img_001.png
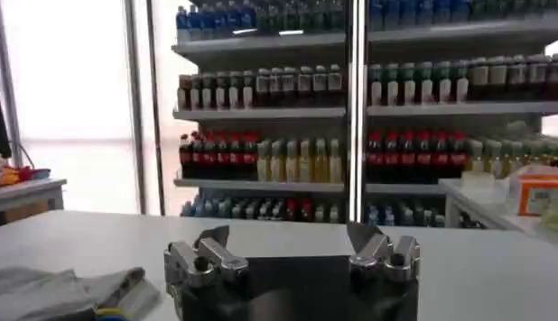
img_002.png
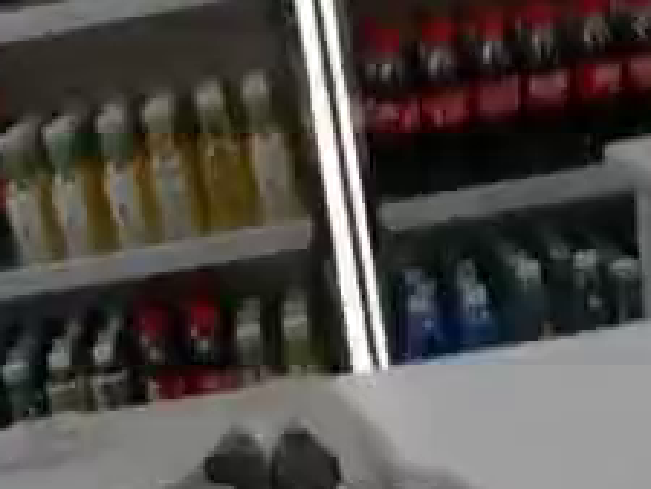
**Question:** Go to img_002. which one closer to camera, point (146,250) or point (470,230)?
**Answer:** Point (146,250)

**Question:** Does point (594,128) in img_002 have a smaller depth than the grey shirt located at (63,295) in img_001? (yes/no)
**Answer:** No

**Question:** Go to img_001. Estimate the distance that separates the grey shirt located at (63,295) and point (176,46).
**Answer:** 1.45m

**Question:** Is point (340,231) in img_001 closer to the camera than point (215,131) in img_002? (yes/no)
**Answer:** Yes

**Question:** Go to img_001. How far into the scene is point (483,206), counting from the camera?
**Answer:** 0.82m

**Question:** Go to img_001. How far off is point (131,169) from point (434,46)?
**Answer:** 2.24m

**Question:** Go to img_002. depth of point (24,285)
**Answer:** 1.36m

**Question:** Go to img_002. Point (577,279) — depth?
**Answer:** 1.40m

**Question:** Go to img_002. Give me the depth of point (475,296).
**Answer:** 1.41m

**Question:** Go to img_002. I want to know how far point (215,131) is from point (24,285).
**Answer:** 0.36m

